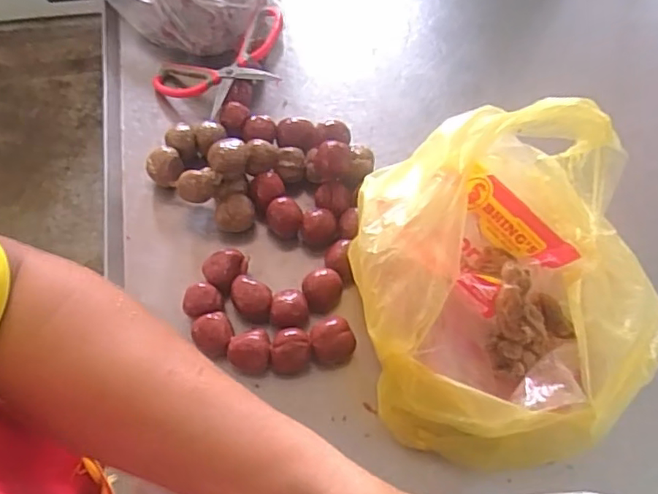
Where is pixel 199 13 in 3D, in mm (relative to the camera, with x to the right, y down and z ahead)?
(-137, -247, 595)

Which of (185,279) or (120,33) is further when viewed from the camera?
(120,33)

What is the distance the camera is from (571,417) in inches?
15.01

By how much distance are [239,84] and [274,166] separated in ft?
0.357

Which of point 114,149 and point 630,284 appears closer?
point 630,284

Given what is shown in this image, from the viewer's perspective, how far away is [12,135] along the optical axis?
4.735 feet

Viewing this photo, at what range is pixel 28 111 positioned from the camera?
1499 mm

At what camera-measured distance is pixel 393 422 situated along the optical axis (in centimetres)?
44.6

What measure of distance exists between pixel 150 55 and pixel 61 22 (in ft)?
4.000

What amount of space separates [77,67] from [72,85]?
0.184 ft

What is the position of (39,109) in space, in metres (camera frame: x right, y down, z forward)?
(-0.781, -0.369, 1.498)

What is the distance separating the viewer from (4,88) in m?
1.570

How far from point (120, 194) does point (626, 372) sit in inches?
17.87

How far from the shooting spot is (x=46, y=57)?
164.1 centimetres

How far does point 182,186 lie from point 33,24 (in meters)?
1.440

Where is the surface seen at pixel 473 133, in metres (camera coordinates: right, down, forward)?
(0.107, -0.084, 0.426)

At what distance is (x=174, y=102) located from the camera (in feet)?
1.972

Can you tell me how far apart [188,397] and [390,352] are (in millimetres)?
155

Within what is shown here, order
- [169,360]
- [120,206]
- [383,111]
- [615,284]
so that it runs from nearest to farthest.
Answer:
[169,360] → [615,284] → [120,206] → [383,111]

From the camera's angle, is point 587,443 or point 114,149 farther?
point 114,149

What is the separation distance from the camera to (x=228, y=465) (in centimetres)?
28.0

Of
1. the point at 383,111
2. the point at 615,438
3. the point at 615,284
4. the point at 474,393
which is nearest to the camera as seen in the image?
the point at 474,393

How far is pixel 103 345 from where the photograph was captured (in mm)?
294
